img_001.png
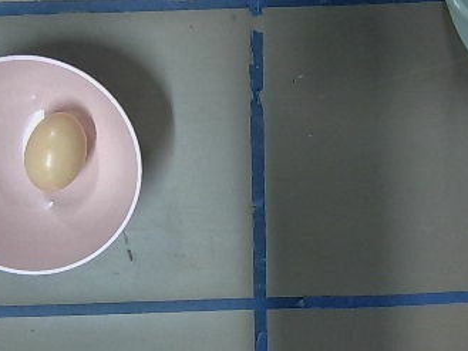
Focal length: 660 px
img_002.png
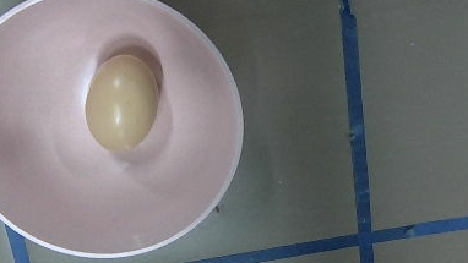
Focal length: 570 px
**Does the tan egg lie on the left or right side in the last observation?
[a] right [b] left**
[b]

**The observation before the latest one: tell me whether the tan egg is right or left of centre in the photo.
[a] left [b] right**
[a]

